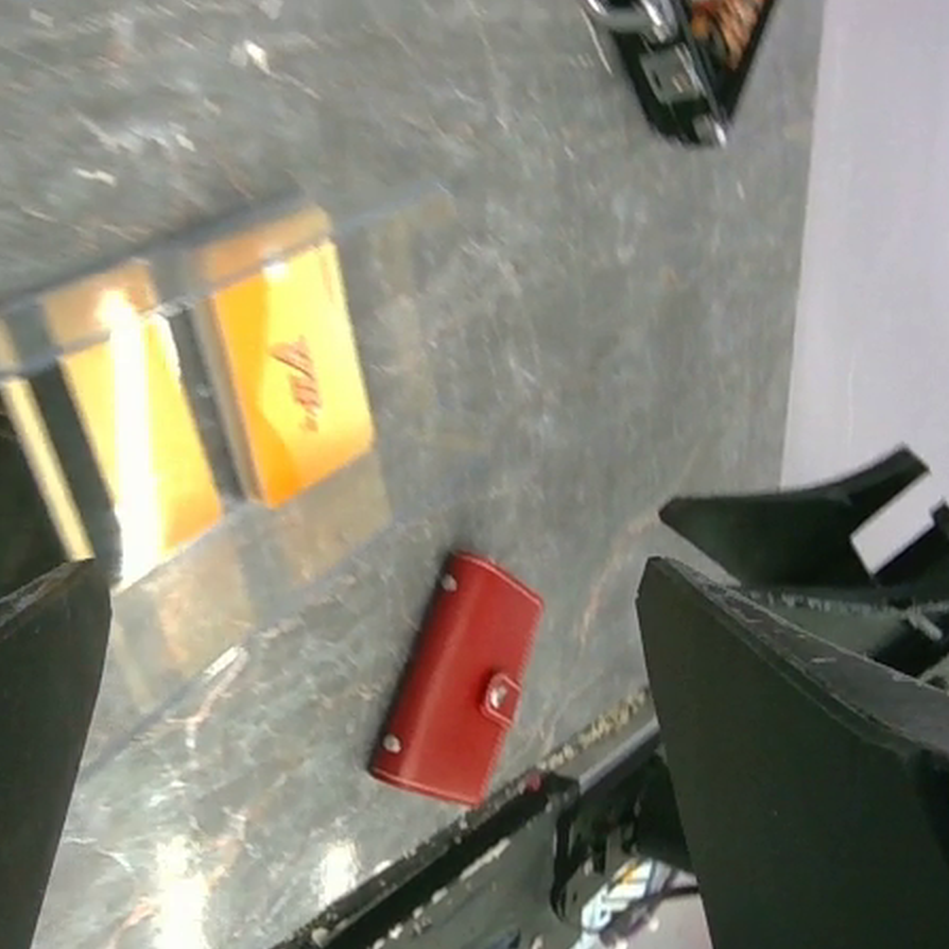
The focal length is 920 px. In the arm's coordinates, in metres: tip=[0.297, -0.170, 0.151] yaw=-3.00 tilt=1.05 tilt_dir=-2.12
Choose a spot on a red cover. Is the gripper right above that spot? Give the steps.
Red cover: at (434, 758)
Going straight down, the gripper lands at: (14, 492)
Gap right in the image ≈ 0.188 m
Gap up in the image ≈ -0.145 m
Image right, in the arm's axes = (cos(yaw), sin(yaw)) = (cos(-3.00), sin(-3.00)) = (-0.990, -0.141)
Image up, in the arm's axes = (-sin(yaw), cos(yaw)) = (0.141, -0.990)
Move = gap right · image right + gap up · image up = 0.188 · (-0.990, -0.141) + (-0.145) · (0.141, -0.990) = (-0.207, 0.117) m
New position = tip + move = (0.297, -0.170) + (-0.207, 0.117) = (0.090, -0.053) m
Distance to move = √((-0.207)² + 0.117²) = 0.238 m
Lined up (within 0.02 m)? 0.238 ≥ 0.02, so no
